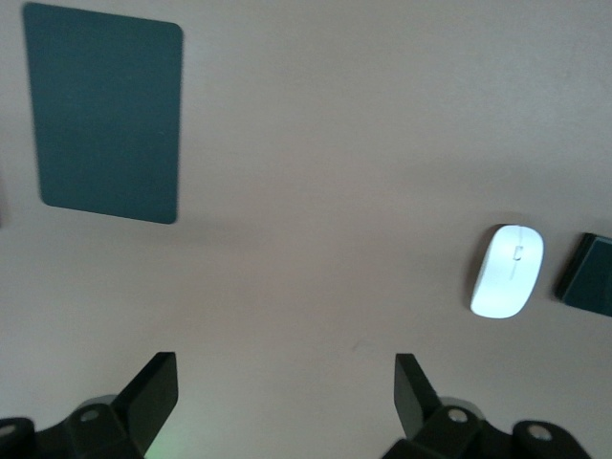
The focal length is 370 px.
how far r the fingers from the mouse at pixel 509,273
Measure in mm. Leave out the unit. 324
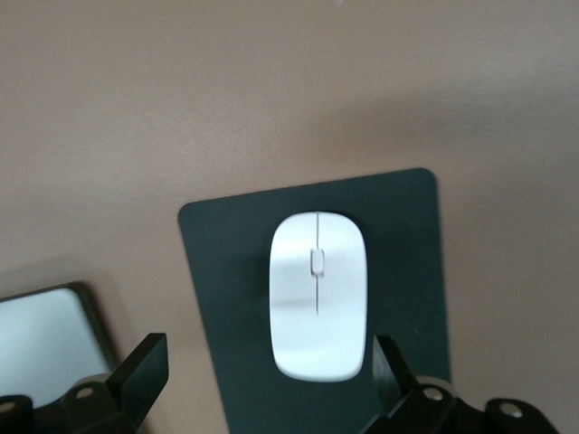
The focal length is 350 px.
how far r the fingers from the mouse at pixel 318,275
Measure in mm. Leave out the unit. 52
